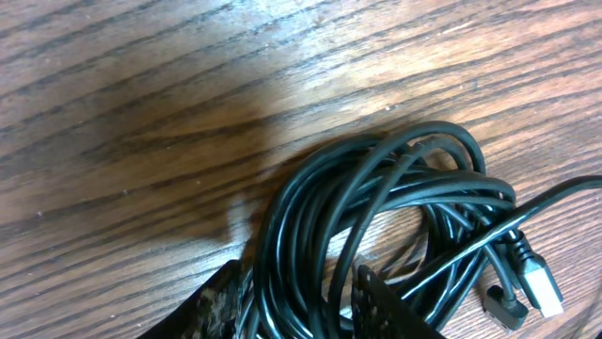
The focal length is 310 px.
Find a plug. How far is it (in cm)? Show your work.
Pixel: (538, 282)
Endpoints: (520, 282), (548, 268)
Size in the image = sqrt((548 - 520)^2 + (282 - 268)^2) = 31 px
True size: about 1.2 cm
Distance = focal length * true size / size in the image = 310 * 1.2 / 31 = 12.0 cm
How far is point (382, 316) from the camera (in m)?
0.064
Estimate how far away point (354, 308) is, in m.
0.091
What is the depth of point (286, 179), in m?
0.100
